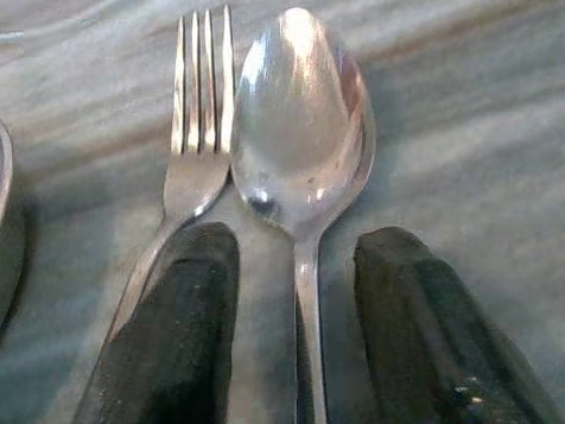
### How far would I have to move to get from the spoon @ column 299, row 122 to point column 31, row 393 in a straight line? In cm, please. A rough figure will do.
9 cm

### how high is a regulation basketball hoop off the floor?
A regulation basketball hoop is 10 feet high, about 3.05 m.

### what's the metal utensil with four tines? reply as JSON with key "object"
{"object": "fork"}

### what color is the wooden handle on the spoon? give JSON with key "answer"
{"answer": "The spoon's handle isn't wooden, it's silver-colored metal."}

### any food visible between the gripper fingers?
No, there's no food between the gripper fingers.

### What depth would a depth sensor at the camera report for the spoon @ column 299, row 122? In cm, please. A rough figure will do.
13 cm

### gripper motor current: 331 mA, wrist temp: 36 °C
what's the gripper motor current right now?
The gripper motor current is 331 mA.

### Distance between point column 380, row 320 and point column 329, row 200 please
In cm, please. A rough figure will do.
4 cm

